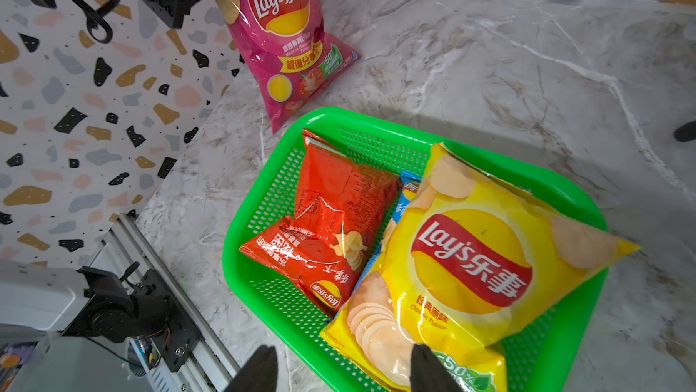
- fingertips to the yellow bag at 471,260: 0.136 metres
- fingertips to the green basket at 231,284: 0.277 metres
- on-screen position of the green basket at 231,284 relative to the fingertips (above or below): above
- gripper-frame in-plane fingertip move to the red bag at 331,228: left: 0.017 metres, down: 0.078 metres
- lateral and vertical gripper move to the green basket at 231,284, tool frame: left: 0.145 metres, down: 0.139 metres
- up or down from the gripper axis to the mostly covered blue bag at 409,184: down
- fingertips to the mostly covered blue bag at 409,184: 0.257 metres
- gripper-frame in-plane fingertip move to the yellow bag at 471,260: right: 0.094 metres, down: 0.029 metres
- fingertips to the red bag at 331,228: 0.234 metres
